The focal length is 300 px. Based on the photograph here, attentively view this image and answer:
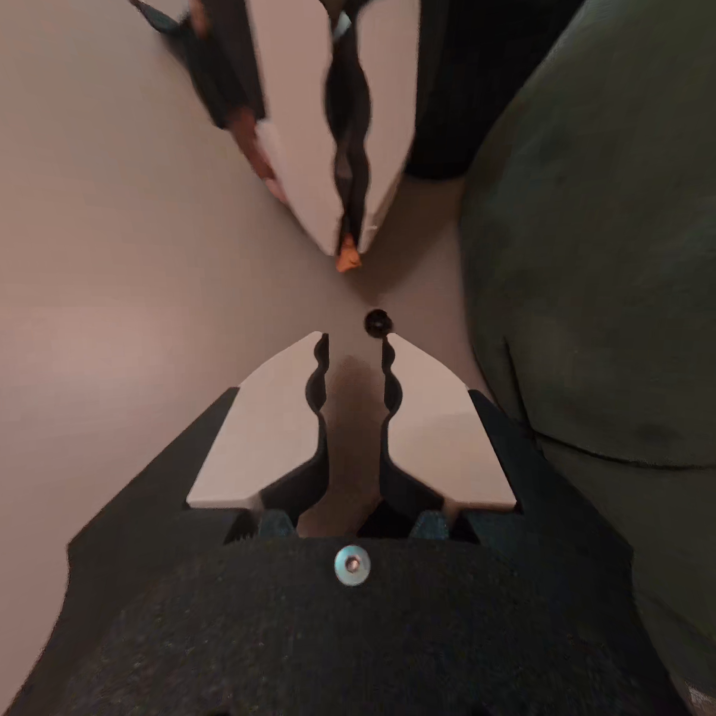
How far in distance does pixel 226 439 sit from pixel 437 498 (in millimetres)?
52

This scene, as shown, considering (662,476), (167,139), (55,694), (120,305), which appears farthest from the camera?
(167,139)

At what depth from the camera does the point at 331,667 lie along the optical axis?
0.04 m

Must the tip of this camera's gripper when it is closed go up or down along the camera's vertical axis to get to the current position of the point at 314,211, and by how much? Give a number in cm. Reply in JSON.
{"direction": "up", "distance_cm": 5.3}

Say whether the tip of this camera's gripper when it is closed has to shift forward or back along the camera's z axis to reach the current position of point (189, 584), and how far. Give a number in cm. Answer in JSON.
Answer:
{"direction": "back", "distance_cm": 9.7}

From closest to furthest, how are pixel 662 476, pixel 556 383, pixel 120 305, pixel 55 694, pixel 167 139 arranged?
1. pixel 55 694
2. pixel 662 476
3. pixel 556 383
4. pixel 120 305
5. pixel 167 139

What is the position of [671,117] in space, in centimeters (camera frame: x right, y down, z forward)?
(10.4, -8.0, 10.0)

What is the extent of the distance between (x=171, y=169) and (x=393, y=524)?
9.18 inches

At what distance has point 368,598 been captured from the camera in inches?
1.79

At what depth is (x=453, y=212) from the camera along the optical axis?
206mm

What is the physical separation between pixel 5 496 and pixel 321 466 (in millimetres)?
165

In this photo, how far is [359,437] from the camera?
6.57 inches

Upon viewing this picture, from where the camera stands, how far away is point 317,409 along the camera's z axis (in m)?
0.11

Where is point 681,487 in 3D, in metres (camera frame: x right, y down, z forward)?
(0.111, 0.045, 0.103)

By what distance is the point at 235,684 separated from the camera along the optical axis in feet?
0.12

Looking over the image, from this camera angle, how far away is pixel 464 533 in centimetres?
6.2

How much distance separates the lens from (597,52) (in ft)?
0.40

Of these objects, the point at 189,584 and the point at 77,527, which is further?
the point at 77,527

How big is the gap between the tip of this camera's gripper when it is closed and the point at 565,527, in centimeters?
10.4

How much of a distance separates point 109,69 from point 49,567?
272 mm

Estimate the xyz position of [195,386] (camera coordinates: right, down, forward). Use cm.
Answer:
(-8.5, 1.5, 15.7)

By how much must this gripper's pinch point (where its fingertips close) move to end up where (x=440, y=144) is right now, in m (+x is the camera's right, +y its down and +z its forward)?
(0.055, -0.129, 0.050)

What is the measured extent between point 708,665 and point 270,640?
0.633ft

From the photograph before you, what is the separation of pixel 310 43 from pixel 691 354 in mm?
160

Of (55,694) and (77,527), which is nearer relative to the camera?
(55,694)

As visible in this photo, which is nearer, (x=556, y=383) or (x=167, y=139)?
(x=556, y=383)

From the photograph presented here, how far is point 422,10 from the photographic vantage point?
0.374ft
